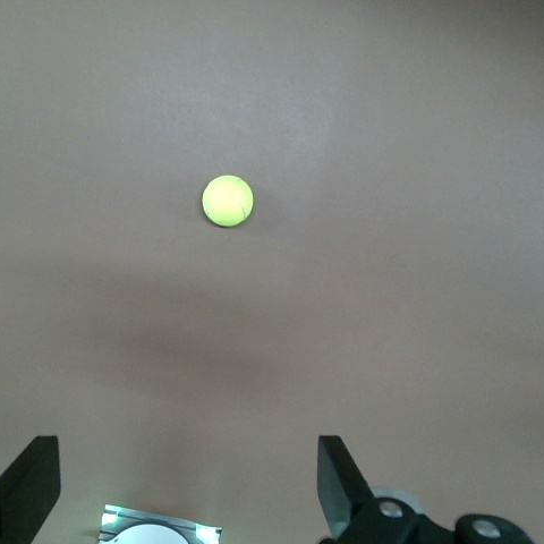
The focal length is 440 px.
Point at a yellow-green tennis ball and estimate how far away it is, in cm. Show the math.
Position in the image: (228, 198)
Opposite edges: (202, 200), (253, 200)
Size in pixels = 253 - 202 = 51 px
Physical size ≈ 6.6 cm
Distance from the camera = focal length × physical size / size in pixels = 440 × 6.6 / 51 = 56.9 cm
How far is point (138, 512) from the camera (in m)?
0.710
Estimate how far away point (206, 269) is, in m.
0.634
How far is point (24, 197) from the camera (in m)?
0.607
